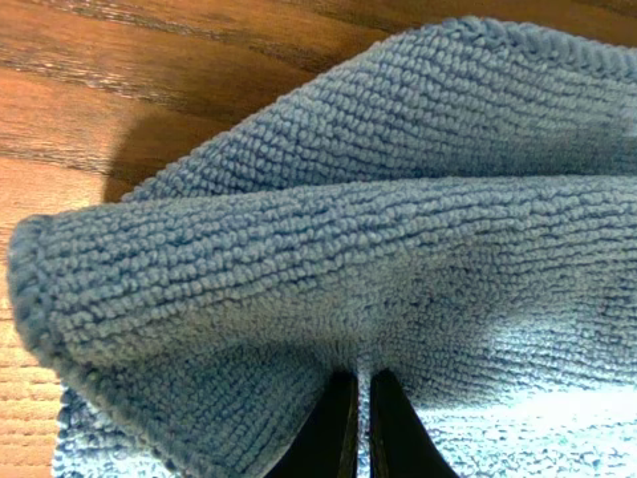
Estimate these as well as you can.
- How far is the surface at (631, 250) from where the picture was taken? Roughly is fine.
- Depth: 8 centimeters.
- Camera distance of the surface at (67, 266)? Roughly is fine.
- Estimated at 7 centimeters.
- What's the depth to the surface at (222, 398)? Roughly is fine.
- The surface at (222, 398) sits about 8 centimeters away.
- How far does the surface at (601, 206) lie from the point of view of this shot? Roughly is fine.
- I'd say 7 centimeters.
- Camera-to-surface at (635, 234) range? Roughly is fine.
- Close to 8 centimeters.
- The surface at (601, 206) from the surface at (67, 266), distance? Roughly is fine.
- It's about 9 centimeters.
- In this picture, how far from the camera is the surface at (61, 41)? Roughly is fine.
- That's 8 centimeters.
- Could you estimate how far the surface at (368, 359) is from the camera? Roughly is fine.
- Maybe 8 centimeters.
